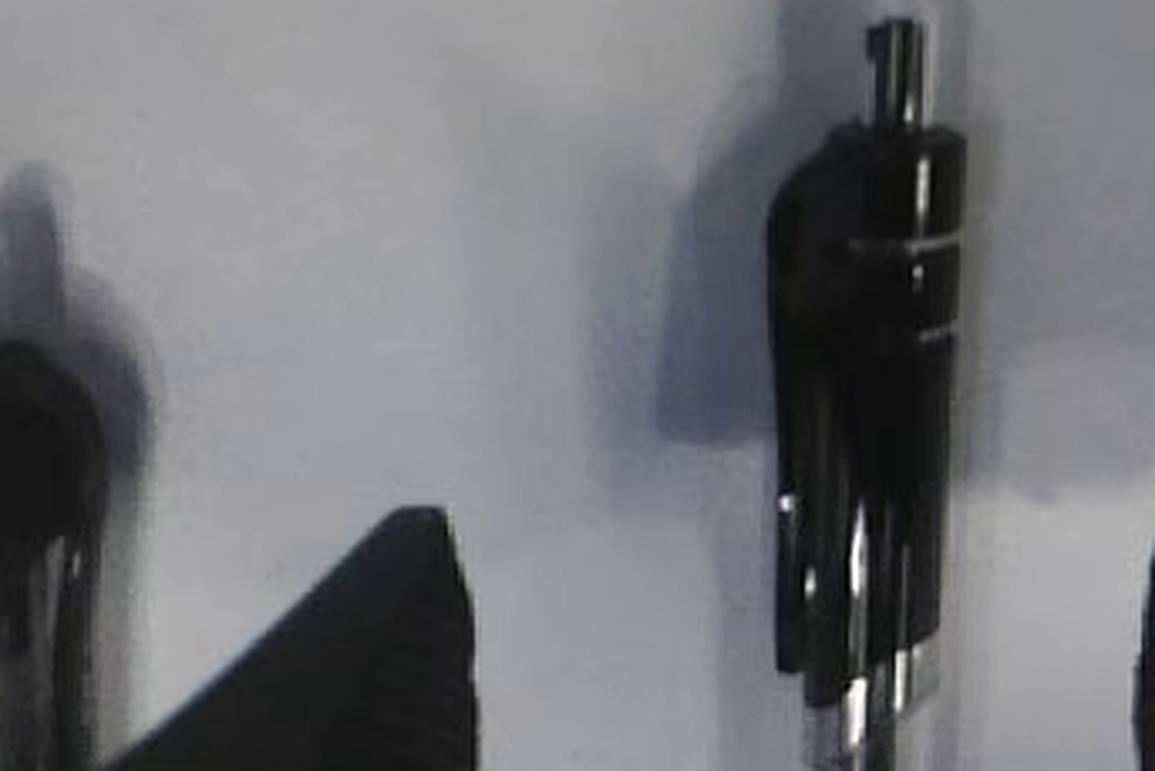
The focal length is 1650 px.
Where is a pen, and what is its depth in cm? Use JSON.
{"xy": [867, 217], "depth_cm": 13.1}
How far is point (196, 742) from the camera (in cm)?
8.5
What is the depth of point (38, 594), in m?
0.14
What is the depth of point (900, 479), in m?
0.14
